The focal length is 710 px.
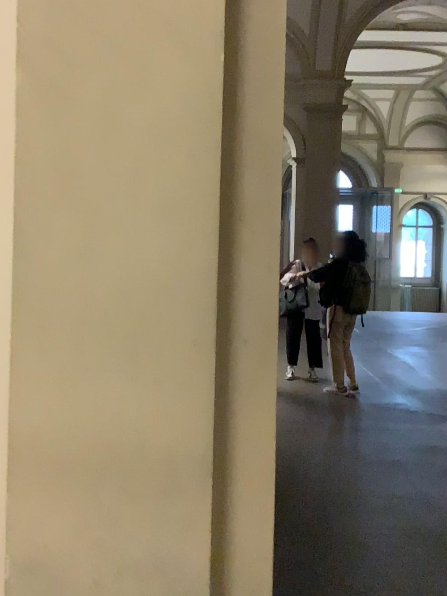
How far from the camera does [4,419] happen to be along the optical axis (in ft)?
6.82

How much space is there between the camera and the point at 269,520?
216cm

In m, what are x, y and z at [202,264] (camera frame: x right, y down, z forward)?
(-0.06, -0.09, 1.88)

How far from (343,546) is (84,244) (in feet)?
8.13

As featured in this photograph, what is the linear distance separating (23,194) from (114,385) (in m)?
0.56

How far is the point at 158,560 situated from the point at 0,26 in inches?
61.0

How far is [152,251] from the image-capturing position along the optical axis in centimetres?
188

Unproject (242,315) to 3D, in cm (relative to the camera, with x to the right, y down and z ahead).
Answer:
(5, 5, 209)

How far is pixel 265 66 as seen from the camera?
6.62 feet

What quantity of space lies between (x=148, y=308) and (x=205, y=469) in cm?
46

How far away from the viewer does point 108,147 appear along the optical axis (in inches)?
72.7

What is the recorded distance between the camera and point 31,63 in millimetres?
1808

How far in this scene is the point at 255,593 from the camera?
2161mm

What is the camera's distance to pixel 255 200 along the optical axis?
80.7 inches

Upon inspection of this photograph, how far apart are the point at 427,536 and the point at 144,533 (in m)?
2.41

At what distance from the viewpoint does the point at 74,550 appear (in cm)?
193

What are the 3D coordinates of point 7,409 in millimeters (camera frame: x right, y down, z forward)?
(-607, 312, 2012)

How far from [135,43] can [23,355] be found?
0.86m
